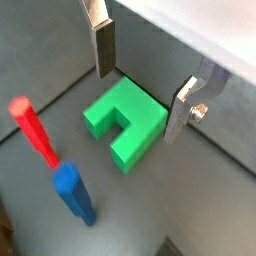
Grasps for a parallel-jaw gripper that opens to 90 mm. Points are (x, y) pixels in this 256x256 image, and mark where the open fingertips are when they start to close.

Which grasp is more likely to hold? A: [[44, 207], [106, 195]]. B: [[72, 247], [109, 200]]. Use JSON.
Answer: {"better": "A", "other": "slips"}

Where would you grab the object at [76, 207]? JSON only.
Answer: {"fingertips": [[56, 215], [93, 176]]}

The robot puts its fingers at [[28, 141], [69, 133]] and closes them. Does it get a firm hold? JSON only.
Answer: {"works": false, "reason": "finger_hits_object"}

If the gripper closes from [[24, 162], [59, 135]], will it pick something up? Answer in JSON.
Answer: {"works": false, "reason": "misses"}

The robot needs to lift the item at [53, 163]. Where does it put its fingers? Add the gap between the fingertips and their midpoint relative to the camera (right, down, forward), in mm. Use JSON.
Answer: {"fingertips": [[16, 142], [48, 116]], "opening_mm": 43, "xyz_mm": [-116, 0, 197]}

